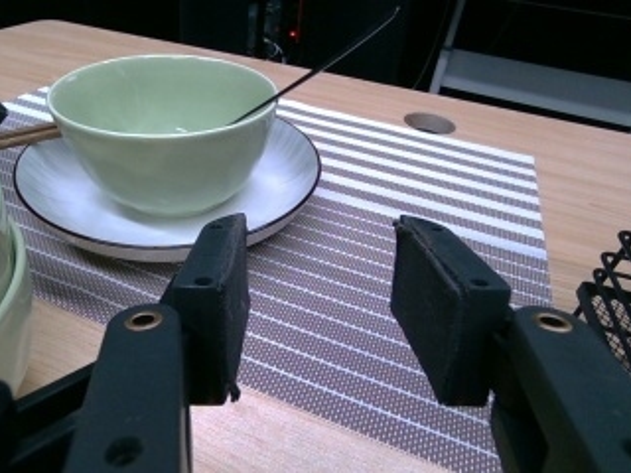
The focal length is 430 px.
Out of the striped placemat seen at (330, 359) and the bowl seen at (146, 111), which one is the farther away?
bowl
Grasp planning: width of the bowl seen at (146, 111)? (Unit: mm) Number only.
100
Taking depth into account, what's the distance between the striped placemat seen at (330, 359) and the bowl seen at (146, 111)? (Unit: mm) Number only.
200
